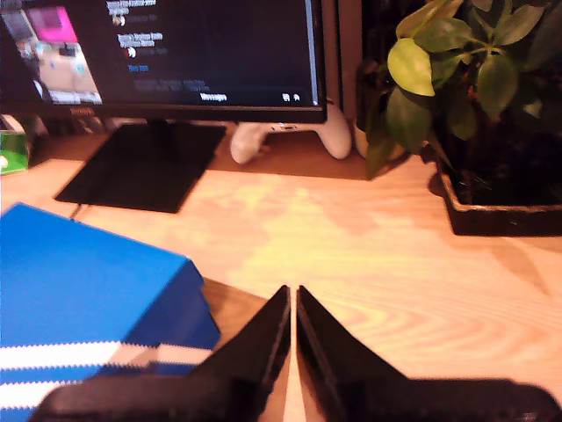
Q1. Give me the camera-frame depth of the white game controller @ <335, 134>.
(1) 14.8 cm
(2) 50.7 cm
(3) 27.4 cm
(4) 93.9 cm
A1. (2)

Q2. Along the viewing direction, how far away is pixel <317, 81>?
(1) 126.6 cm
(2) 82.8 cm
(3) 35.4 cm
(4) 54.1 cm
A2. (3)

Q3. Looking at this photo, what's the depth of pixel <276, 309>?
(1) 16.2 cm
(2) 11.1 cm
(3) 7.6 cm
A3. (2)

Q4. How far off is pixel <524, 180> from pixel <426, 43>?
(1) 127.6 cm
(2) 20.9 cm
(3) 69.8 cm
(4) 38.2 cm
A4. (2)

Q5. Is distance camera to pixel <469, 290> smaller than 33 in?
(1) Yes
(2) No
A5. (1)

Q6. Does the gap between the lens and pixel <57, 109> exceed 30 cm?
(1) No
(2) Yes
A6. (2)

